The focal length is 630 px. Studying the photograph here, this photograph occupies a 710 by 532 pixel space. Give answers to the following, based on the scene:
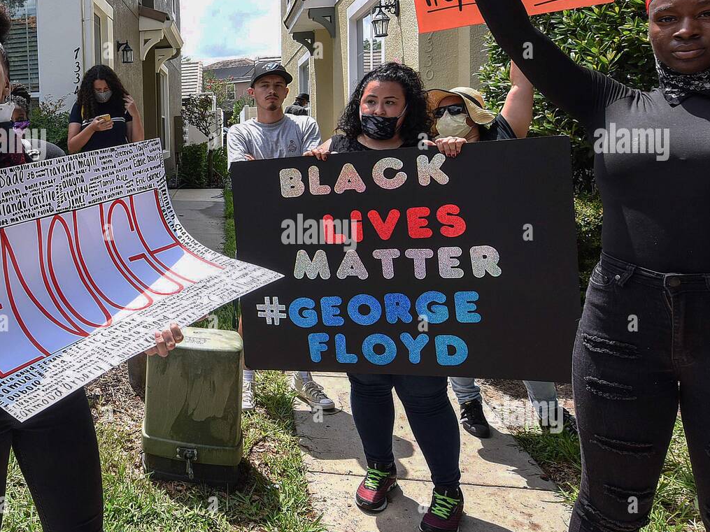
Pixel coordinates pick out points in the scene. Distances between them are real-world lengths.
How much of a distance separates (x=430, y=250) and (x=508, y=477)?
1.39 metres

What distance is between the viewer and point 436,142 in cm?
248

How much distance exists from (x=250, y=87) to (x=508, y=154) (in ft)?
7.33

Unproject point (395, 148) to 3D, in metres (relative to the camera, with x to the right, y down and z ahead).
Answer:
(0.16, -0.48, 2.57)

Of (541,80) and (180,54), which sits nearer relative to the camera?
(541,80)

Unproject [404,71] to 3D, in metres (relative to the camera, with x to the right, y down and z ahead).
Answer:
(0.21, -0.85, 2.75)

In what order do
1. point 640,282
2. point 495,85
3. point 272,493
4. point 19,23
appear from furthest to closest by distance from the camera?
point 19,23 > point 495,85 > point 272,493 > point 640,282

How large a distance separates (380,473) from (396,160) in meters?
1.42

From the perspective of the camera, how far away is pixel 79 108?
4.07 m

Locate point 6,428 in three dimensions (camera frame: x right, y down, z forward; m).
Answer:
(-0.92, 0.43, 1.60)

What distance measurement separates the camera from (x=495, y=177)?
95.5 inches

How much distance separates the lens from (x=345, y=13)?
10.3m

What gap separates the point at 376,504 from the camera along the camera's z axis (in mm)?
2836

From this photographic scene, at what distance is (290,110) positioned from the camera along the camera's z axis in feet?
25.0

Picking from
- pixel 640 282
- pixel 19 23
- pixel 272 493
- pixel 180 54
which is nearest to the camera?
pixel 640 282

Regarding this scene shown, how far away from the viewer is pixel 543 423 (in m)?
3.66

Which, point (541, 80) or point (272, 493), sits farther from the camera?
point (272, 493)

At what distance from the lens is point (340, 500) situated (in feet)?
9.70

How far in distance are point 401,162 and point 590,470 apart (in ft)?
4.23

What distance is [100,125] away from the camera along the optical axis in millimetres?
2871

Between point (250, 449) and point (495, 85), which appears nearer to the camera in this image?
point (250, 449)

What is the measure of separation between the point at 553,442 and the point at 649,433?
5.92ft

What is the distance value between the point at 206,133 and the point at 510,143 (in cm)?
2311
